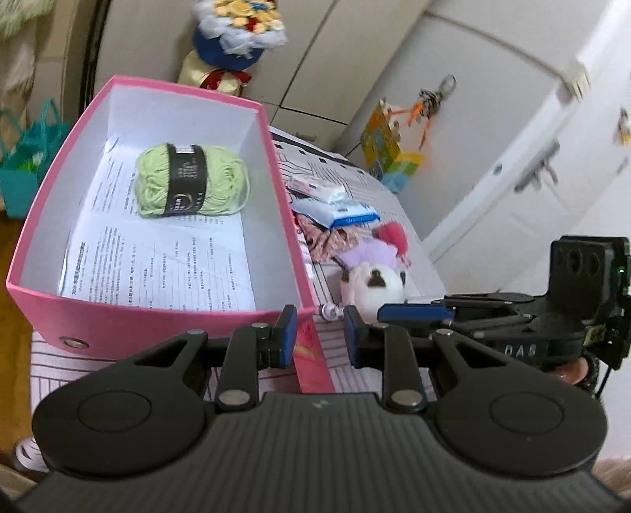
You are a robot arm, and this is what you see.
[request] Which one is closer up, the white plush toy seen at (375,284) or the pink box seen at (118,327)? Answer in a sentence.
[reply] Of the white plush toy seen at (375,284) and the pink box seen at (118,327), nearest the camera position is the pink box.
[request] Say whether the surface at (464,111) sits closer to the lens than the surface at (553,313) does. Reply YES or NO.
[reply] NO.
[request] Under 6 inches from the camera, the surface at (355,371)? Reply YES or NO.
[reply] NO.
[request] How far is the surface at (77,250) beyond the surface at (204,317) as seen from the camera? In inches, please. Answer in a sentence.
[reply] The depth of the surface at (77,250) exceeds that of the surface at (204,317) by 2.5 inches.
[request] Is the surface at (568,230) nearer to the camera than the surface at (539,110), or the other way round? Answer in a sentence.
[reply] Comparing the surface at (539,110) and the surface at (568,230), the smaller distance from the camera belongs to the surface at (539,110).
